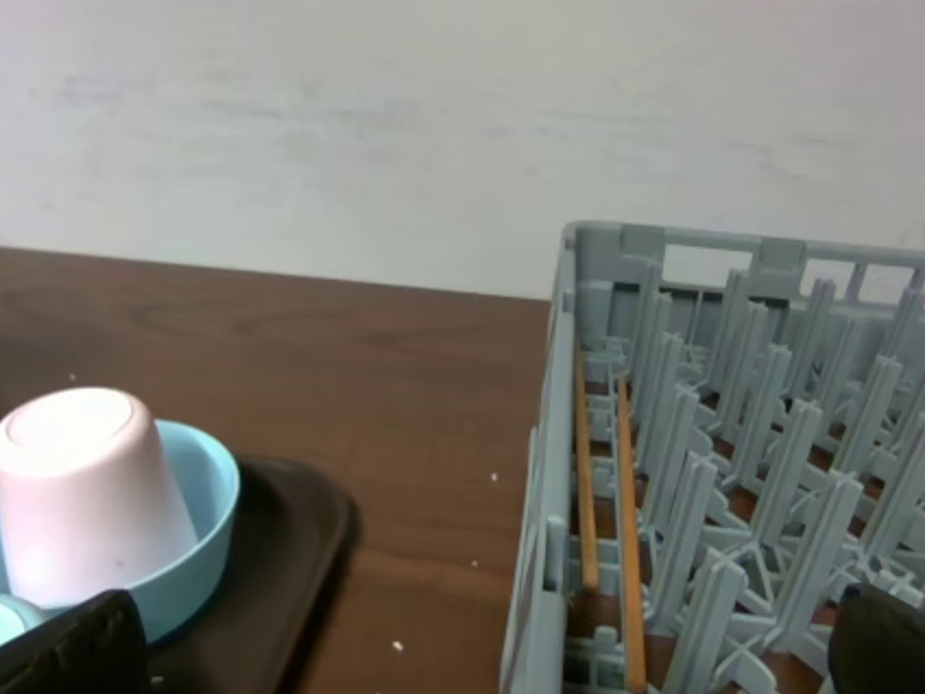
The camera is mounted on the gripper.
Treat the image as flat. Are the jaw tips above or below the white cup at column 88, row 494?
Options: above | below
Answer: below
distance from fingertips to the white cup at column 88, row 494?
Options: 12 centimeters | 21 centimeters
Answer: 21 centimeters
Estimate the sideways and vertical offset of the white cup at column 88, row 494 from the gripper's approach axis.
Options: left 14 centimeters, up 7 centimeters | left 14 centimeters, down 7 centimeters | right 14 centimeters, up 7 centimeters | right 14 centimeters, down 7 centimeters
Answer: left 14 centimeters, down 7 centimeters
